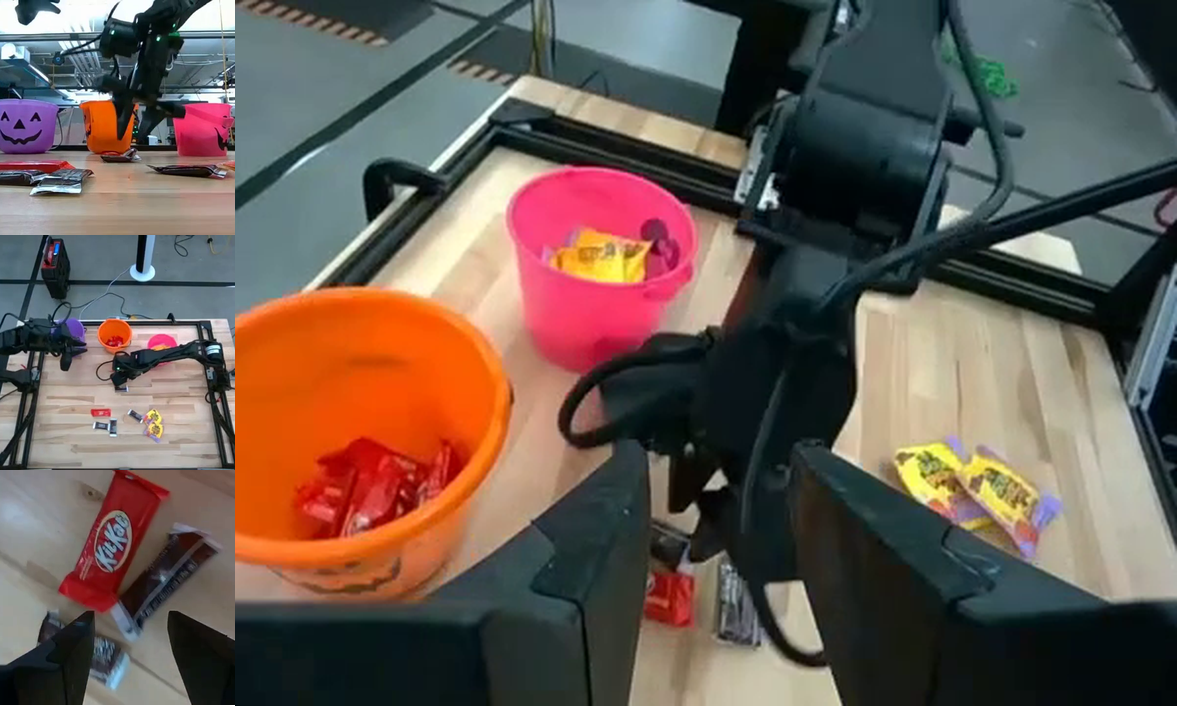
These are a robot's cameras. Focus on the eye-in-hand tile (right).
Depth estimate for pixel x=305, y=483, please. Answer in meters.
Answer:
0.373
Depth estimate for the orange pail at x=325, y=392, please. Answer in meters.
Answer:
0.375
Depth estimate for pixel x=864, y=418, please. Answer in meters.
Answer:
0.564
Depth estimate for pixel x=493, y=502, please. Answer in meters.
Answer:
0.430
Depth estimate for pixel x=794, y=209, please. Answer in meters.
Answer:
0.284
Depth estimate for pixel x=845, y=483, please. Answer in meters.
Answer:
0.090
